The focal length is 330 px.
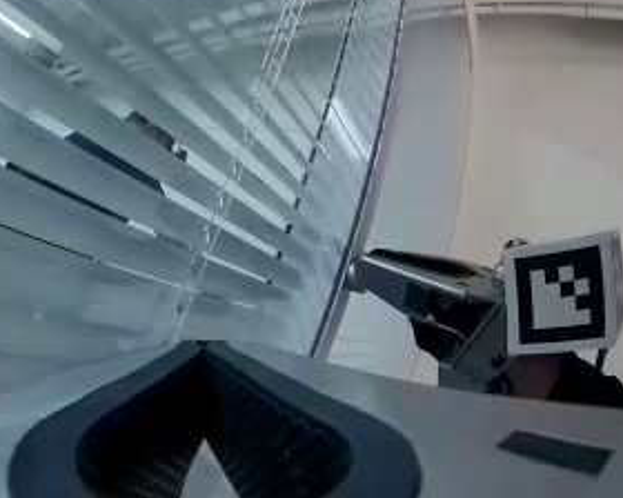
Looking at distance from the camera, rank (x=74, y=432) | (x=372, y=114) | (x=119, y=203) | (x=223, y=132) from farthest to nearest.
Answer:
(x=372, y=114) → (x=223, y=132) → (x=119, y=203) → (x=74, y=432)

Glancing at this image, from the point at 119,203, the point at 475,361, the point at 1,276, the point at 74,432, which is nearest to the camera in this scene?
the point at 74,432

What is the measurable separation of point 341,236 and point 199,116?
0.630 feet

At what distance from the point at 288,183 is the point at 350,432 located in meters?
0.171

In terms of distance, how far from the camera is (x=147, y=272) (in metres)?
0.131

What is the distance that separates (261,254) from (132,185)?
0.107 m

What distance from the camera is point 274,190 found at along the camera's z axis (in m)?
0.208

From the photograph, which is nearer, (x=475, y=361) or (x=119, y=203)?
(x=119, y=203)

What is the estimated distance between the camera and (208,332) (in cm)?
17.8

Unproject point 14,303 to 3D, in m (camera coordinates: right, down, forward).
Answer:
(-0.093, 0.023, 0.083)

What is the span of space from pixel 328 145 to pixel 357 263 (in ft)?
0.346

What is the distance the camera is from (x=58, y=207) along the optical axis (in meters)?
0.090

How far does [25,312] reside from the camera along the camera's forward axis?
8.7 cm

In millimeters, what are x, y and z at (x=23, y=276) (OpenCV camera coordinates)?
(-91, 14, 84)

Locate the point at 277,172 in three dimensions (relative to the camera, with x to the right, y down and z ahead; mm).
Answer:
(-20, -47, 206)

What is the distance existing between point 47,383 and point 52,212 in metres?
0.066

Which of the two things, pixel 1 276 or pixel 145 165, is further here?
pixel 145 165

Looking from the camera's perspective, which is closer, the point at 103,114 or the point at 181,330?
the point at 103,114

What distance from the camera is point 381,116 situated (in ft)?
1.149

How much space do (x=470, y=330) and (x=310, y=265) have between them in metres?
0.121

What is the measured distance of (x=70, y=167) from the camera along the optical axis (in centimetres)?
9.0

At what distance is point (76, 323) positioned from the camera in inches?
4.15

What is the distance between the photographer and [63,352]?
0.335 feet
